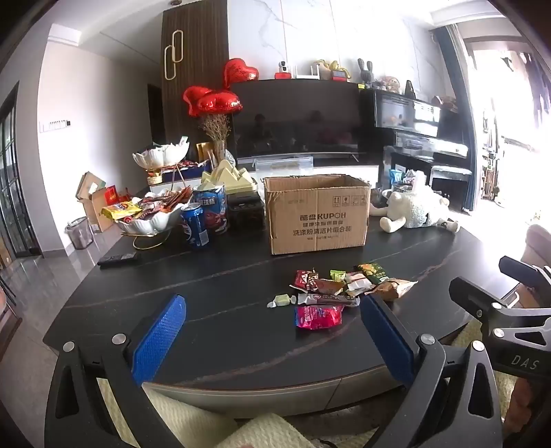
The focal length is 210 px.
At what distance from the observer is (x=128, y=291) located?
388 mm

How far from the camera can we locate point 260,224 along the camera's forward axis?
63.8 cm

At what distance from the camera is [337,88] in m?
1.518

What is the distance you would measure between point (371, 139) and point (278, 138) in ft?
2.860

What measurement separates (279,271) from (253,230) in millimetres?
210

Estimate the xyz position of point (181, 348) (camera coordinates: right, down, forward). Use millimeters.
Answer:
(-142, 177, 274)

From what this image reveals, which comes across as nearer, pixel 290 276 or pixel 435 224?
pixel 290 276

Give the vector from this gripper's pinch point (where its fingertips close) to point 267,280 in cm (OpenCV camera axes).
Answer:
(-1.1, 5.6, 28.8)

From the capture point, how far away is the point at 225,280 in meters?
0.424

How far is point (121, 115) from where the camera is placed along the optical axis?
7.021ft

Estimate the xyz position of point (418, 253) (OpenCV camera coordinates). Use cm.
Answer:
(37.1, 4.7, 44.5)

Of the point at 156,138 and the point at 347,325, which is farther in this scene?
the point at 156,138

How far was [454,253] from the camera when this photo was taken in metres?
0.419

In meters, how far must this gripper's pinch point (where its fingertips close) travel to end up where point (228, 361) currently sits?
0.204

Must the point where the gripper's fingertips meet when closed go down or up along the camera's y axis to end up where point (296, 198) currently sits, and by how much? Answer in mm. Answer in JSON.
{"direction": "up", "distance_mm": 108}

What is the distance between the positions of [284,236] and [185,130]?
176.4cm

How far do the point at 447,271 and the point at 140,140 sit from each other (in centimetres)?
397.0

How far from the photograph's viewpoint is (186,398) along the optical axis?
225 millimetres

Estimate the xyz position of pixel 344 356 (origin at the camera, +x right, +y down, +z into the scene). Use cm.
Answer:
(10.1, 17.3, 25.2)

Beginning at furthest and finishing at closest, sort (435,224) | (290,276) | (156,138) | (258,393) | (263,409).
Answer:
(156,138), (435,224), (290,276), (263,409), (258,393)

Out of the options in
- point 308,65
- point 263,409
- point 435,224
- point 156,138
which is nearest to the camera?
point 263,409

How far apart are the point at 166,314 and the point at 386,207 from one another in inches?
28.25

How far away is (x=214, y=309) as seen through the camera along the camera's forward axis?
0.351 m

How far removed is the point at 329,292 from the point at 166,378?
29.8 centimetres

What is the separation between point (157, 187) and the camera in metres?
1.528

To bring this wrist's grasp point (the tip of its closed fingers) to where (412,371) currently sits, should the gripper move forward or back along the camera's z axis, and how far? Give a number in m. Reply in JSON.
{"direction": "back", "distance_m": 0.077}
